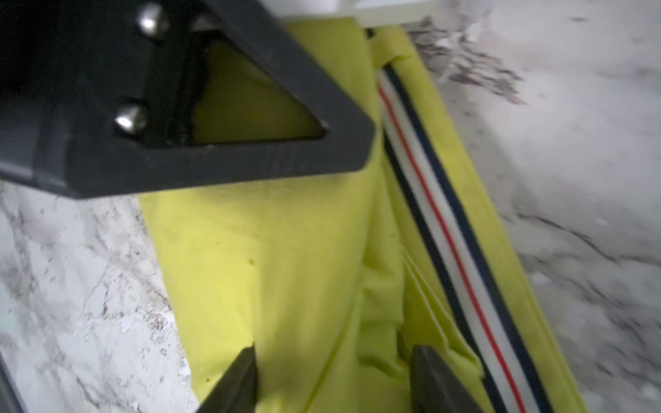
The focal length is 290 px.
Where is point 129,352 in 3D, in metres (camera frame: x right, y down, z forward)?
(-0.133, 0.090, 0.194)

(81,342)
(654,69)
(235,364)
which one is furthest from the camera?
(81,342)

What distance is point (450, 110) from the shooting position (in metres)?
0.13

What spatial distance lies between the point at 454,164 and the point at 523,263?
0.156 feet

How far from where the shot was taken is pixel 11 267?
9.55 inches

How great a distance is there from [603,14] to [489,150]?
0.06 metres

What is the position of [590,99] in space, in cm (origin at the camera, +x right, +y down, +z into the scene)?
(10.3, -4.0, 11.6)

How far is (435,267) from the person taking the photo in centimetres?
12.1

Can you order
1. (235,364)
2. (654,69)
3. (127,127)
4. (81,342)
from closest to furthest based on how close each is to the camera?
(127,127) < (235,364) < (654,69) < (81,342)

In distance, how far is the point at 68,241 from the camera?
21.9cm

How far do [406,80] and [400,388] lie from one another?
109mm

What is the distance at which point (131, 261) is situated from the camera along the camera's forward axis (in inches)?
7.70

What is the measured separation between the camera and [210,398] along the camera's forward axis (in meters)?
0.07

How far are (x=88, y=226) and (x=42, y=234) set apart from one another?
54 mm

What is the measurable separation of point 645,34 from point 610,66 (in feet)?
0.05

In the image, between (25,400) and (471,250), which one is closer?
(471,250)

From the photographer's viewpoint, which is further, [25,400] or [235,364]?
[25,400]

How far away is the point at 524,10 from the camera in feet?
0.41

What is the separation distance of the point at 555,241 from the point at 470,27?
9.2 cm

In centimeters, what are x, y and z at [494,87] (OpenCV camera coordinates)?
(7.1, -4.8, 12.6)

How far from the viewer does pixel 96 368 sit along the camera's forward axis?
205 mm

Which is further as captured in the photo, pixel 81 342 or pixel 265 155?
pixel 81 342

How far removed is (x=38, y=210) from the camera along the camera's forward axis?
0.763 feet
